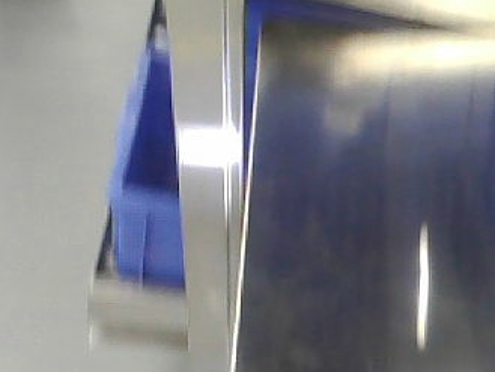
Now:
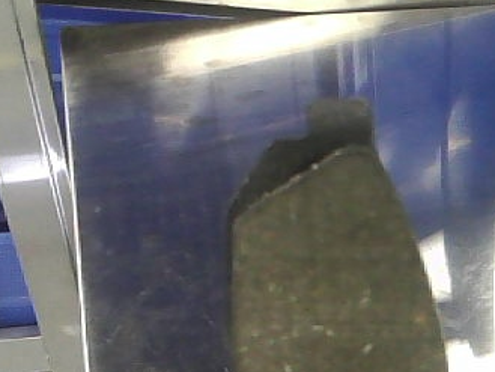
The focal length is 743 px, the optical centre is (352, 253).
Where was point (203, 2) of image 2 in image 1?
[401, 9]
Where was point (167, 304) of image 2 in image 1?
[317, 291]
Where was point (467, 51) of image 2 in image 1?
out of view
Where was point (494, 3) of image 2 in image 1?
out of view
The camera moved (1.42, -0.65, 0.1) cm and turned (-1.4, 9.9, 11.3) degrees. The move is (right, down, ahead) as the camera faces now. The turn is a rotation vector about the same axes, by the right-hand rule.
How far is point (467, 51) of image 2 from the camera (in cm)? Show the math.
Match in image 1: out of view, so can't triangulate
Depth by eye ≈ 67.2 cm
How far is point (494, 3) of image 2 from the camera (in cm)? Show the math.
Match in image 1: out of view, so can't triangulate
Depth by eye ≈ 75.5 cm
